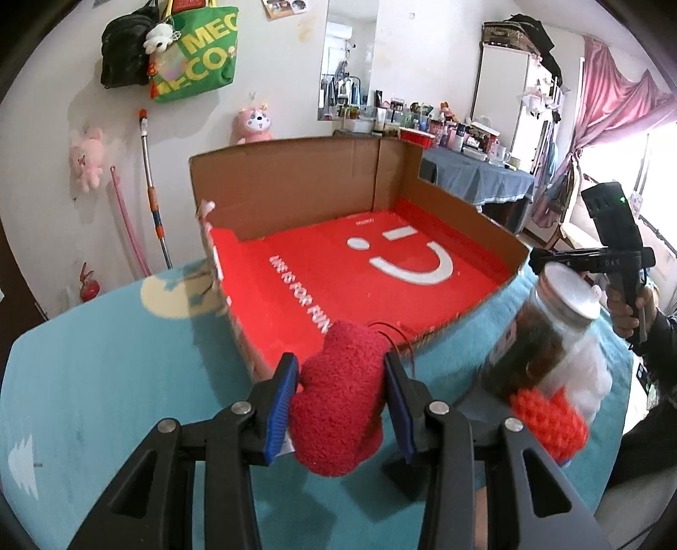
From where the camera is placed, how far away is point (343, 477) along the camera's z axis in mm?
151

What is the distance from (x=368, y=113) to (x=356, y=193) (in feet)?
3.47

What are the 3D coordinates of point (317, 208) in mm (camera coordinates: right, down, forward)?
(-34, -132, 385)

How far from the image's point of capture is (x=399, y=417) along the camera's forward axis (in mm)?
84

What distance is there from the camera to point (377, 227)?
16.32 inches

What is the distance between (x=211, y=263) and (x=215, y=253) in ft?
0.03

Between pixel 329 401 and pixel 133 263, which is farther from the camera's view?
pixel 133 263

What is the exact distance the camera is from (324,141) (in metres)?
0.32

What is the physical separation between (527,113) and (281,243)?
6.690 ft

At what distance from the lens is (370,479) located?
0.493 feet

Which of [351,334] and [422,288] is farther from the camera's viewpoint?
[422,288]

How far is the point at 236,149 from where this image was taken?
26.1cm

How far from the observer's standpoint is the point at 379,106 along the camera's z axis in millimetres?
1160

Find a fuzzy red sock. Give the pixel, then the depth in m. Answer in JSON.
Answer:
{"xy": [343, 398], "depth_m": 0.097}

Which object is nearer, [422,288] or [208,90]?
[422,288]

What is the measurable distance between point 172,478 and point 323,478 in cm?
13.7

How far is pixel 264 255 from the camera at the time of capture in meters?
0.33

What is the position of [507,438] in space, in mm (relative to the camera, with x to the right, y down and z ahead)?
(51, 44, 57)
